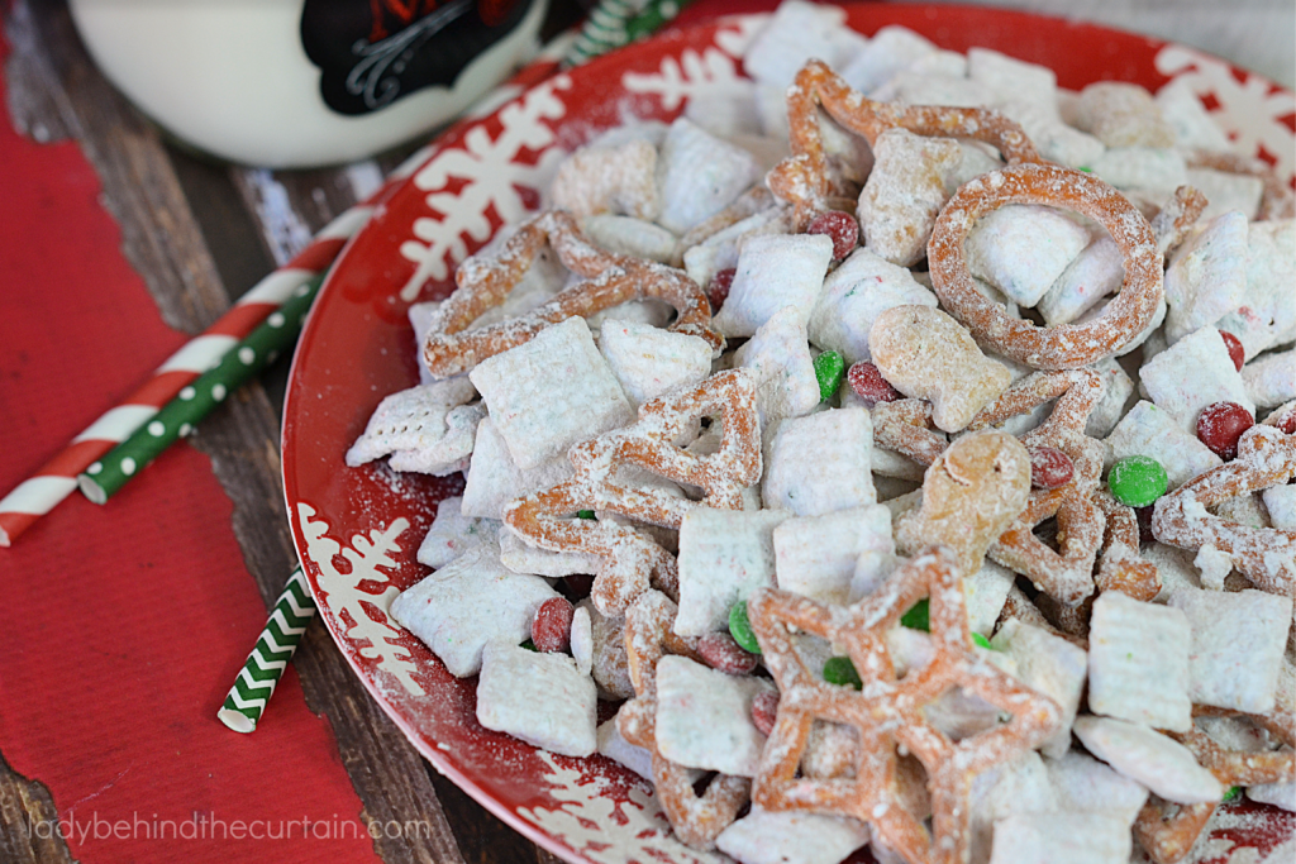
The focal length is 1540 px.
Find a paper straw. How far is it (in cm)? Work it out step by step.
Position in the image: (201, 395)
Edge pixels: (87, 496), (323, 278)
Apparent size = sqrt((323 - 87)^2 + (496 - 278)^2) = 321 px
Physical size: about 5.8 cm
Depth = focal length * physical size / apparent size = 1540 * 5.8 / 321 = 27.8 cm
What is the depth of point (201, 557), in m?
0.266
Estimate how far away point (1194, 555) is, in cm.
22.6
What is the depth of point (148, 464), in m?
0.276
